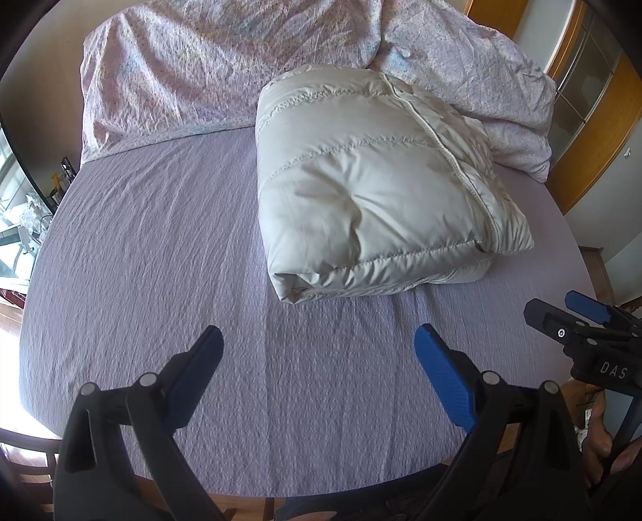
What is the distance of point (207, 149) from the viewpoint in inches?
13.09

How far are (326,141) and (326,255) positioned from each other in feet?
0.319

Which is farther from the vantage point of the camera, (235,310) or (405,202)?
(235,310)

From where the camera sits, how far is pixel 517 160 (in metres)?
0.442

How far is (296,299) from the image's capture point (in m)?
0.214

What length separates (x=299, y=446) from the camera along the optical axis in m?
0.173

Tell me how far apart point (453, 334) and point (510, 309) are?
0.403ft

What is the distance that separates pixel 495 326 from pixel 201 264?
364 mm

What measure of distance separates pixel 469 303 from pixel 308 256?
225 millimetres

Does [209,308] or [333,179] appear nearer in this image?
[333,179]

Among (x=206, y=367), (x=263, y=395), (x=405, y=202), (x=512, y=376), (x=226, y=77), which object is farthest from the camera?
(x=226, y=77)

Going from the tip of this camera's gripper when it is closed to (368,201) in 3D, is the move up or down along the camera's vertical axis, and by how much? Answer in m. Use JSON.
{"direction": "up", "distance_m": 0.079}

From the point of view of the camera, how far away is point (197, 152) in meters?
0.328

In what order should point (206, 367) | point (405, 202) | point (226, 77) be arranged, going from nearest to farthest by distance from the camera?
point (206, 367) < point (405, 202) < point (226, 77)

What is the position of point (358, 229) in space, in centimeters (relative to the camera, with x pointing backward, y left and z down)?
(-17.5, -2.8, -2.2)

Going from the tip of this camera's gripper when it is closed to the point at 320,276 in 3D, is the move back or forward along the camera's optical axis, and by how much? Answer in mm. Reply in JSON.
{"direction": "forward", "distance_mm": 46}

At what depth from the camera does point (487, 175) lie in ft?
0.711

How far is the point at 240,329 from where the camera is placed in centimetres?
22.0

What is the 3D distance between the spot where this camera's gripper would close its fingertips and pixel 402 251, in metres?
0.086

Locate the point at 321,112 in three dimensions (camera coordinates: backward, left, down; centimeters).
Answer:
(-20.2, -0.2, -14.0)

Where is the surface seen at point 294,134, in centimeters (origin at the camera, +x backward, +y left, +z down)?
(-20.0, 2.2, -11.3)

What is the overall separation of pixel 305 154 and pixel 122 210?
0.899ft

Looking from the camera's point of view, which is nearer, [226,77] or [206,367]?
[206,367]

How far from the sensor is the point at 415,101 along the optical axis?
226 mm

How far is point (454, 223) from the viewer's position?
0.170 metres

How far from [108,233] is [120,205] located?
0.049m

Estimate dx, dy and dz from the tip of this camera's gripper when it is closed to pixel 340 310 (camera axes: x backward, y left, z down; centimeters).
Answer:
(-11.2, -2.2, 1.5)
